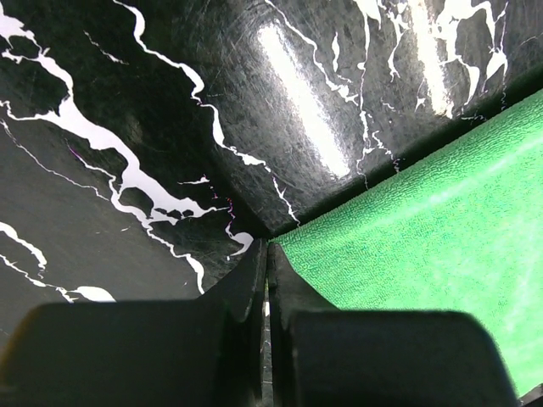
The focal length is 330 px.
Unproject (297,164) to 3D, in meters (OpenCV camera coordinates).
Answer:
(0.010, -0.017, 0.135)

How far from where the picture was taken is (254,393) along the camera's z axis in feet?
0.25

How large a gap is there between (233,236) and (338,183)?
0.05 metres

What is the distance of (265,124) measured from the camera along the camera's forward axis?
124mm

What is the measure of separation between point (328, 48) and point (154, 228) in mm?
96

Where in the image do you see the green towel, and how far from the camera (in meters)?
(424,229), 0.158 meters

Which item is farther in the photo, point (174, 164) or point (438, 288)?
point (438, 288)

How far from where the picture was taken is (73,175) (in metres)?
0.12

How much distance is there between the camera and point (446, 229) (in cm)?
16.2

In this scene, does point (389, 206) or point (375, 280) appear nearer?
point (389, 206)

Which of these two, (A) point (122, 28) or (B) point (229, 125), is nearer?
(A) point (122, 28)

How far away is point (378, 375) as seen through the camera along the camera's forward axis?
0.03 meters

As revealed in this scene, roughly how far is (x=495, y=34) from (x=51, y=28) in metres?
0.15

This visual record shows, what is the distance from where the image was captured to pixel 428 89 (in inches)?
5.16

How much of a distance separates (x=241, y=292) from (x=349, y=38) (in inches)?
3.66

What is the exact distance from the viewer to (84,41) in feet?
0.32

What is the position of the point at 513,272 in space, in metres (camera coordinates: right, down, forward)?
(0.144, 0.039, 0.195)

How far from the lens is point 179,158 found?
0.12 meters
